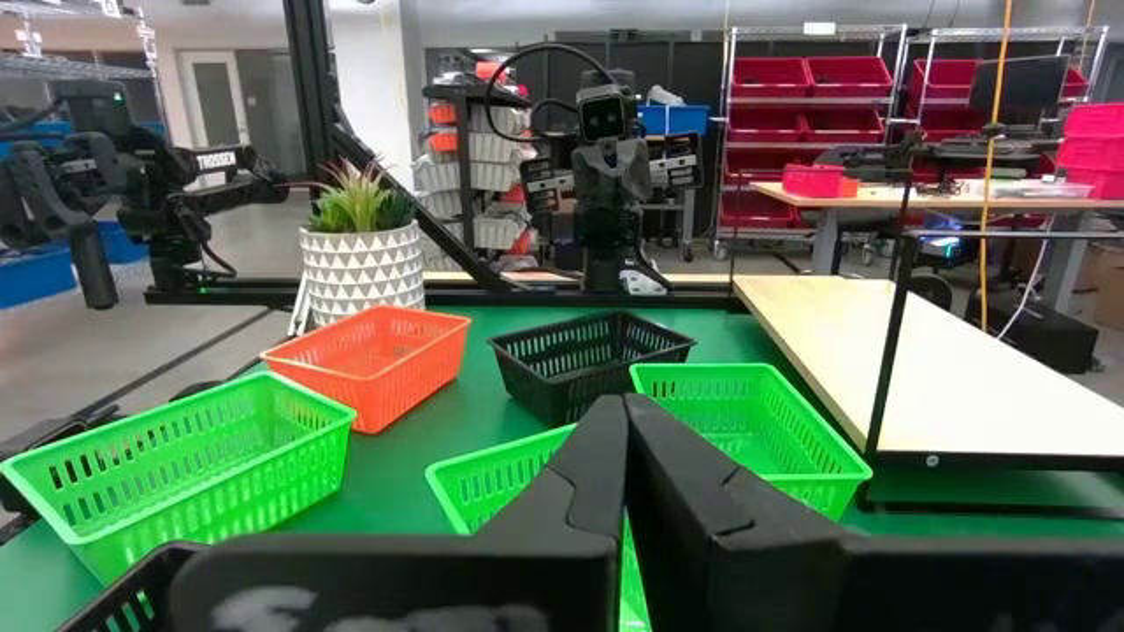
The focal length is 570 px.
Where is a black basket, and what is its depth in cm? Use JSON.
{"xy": [564, 360], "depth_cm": 54.7}
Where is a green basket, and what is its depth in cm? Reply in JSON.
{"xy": [143, 483], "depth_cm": 36.0}
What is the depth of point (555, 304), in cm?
75.3
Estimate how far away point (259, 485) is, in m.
0.32
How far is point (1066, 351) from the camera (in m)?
2.49
